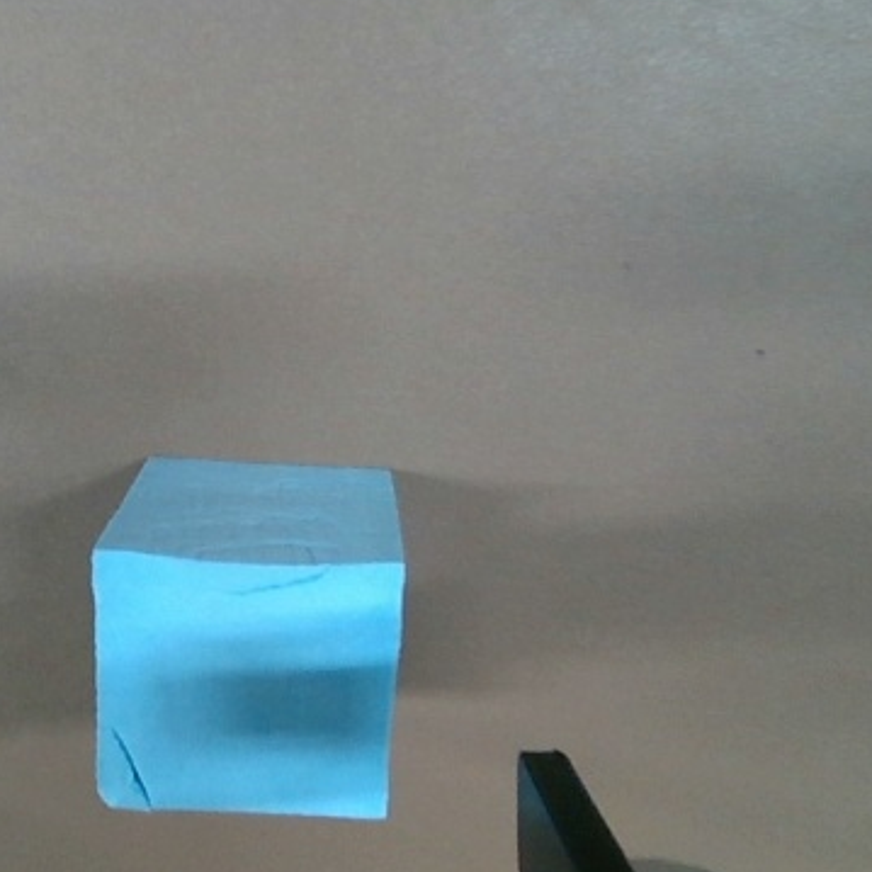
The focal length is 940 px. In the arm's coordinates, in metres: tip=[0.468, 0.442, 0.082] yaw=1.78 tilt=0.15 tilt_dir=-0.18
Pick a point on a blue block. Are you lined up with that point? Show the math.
Blue block: pixel (246, 579)
Where the gripper would land: (254, 708)
Error right in the picture ~ 0.000 m
Error up in the picture ~ 0.027 m
Picture right, in the arm's axes = (cos(yaw), sin(yaw)) = (cos(1.78), sin(1.78)) = (-0.208, 0.978)
Picture up, in the arm's axes = (-sin(yaw), cos(yaw)) = (-0.978, -0.208)
Move = error right * picture right + error up * picture up = 0.000 * (-0.208, 0.978) + 0.027 * (-0.978, -0.208) = (-0.026, -0.006) m
Goal = tip + move = (0.468, 0.442) + (-0.026, -0.006) = (0.442, 0.436) m
Distance to move = sqrt((-0.026)**2 + (-0.006)**2) = 0.027 m
Lined up (within 0.02 m)? 0.027 >= 0.02, so no
